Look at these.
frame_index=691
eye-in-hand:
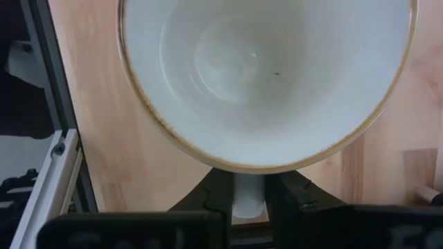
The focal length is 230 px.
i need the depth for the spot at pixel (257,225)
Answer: About 21.3 cm.
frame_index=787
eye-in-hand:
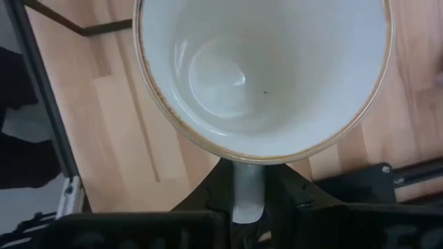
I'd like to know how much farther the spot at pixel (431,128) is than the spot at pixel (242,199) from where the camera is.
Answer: About 24.4 cm.
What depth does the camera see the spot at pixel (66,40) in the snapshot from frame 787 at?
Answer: About 29.2 cm.
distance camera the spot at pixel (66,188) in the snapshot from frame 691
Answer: About 18.3 cm.
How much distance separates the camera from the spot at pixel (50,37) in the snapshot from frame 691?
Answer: About 18.4 cm.
